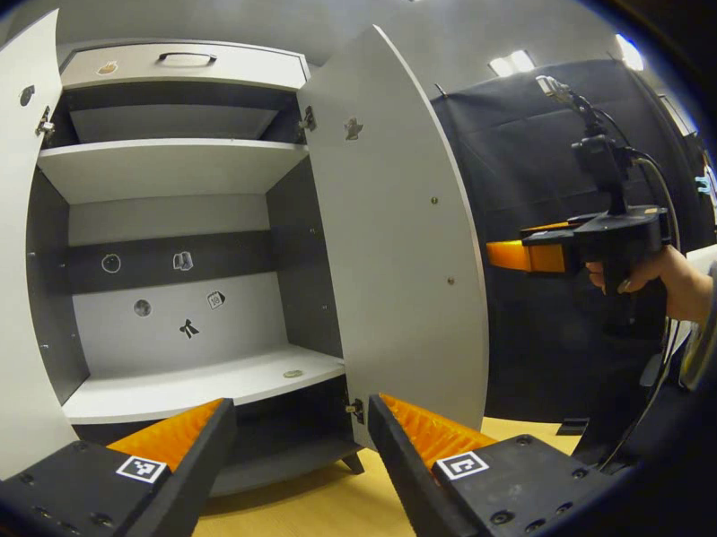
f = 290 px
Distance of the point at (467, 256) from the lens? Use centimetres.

27.9

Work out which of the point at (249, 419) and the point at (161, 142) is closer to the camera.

point at (161, 142)

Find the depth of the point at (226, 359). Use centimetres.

54.8

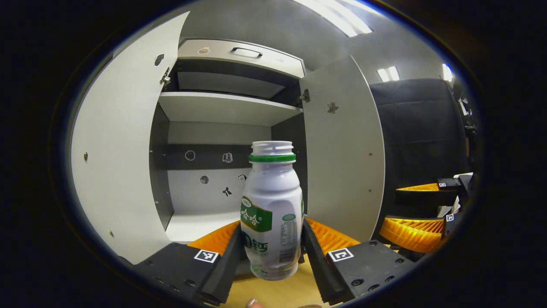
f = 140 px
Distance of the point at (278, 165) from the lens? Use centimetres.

9.9

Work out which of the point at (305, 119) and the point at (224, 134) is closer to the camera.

point at (305, 119)

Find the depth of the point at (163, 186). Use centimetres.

35.4

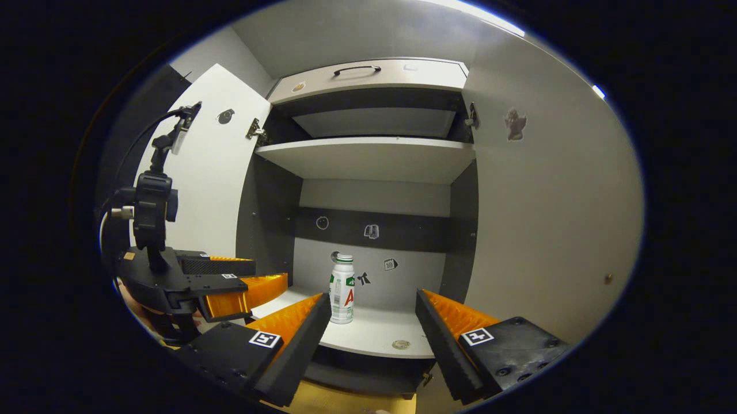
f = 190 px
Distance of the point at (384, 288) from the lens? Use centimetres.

49.9

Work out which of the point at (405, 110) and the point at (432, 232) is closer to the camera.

point at (405, 110)

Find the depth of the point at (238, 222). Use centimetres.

32.9

